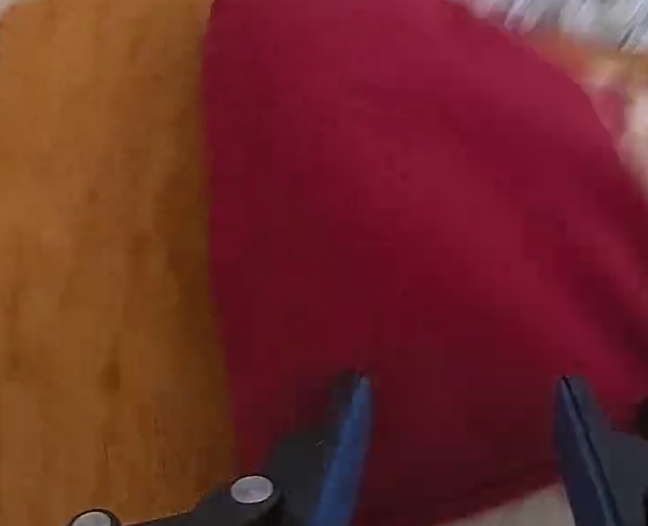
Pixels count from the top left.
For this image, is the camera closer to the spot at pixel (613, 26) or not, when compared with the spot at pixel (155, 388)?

No

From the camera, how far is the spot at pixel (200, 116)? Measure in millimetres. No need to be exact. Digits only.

233

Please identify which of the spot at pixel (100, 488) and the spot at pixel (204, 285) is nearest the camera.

spot at pixel (100, 488)

